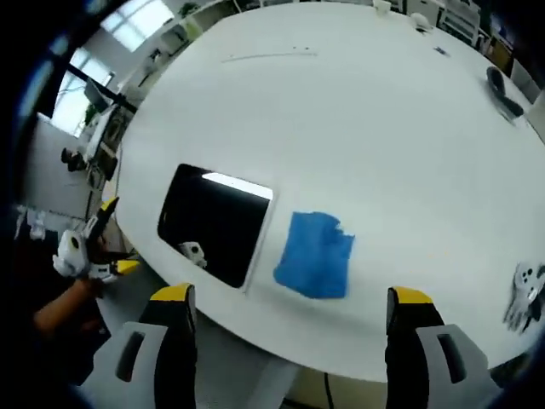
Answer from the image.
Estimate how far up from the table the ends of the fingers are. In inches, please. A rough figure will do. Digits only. 4
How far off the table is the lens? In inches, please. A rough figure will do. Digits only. 9
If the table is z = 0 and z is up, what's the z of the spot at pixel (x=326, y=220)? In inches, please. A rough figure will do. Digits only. 1
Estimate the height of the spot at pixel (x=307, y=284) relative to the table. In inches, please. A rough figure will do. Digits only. 1
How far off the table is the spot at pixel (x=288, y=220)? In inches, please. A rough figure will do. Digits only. 0
